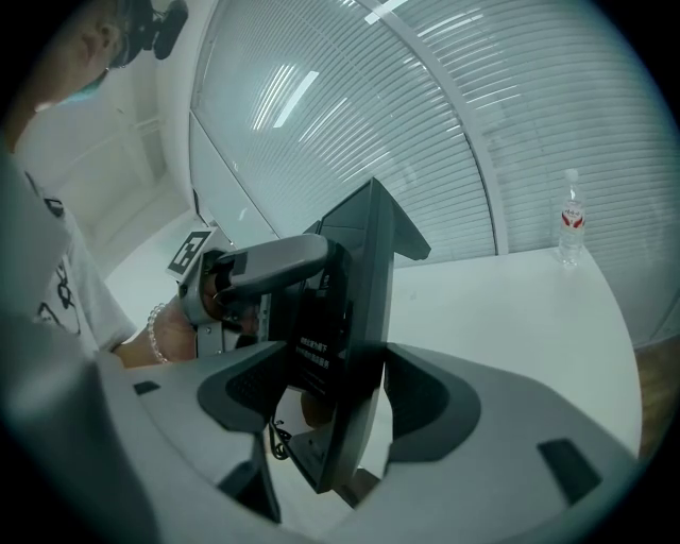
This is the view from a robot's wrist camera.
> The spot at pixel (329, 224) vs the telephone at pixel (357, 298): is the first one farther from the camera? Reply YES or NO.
YES
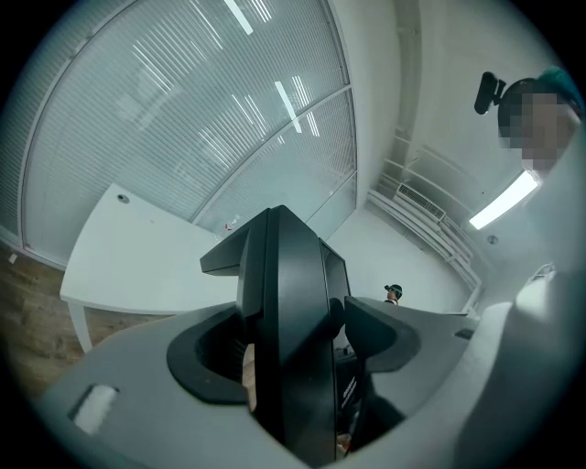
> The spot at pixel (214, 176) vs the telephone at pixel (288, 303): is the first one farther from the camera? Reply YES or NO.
YES
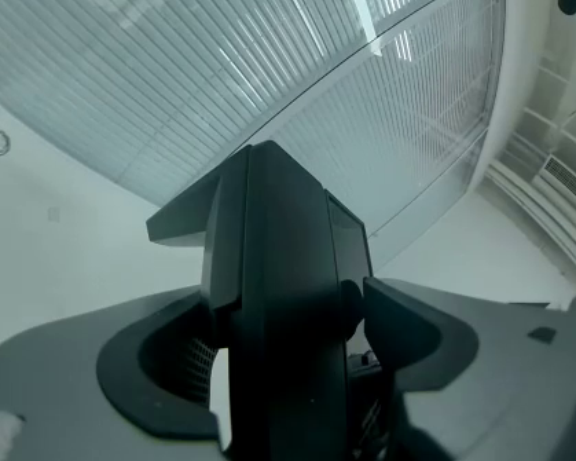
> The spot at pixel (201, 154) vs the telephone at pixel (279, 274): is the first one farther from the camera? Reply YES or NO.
YES
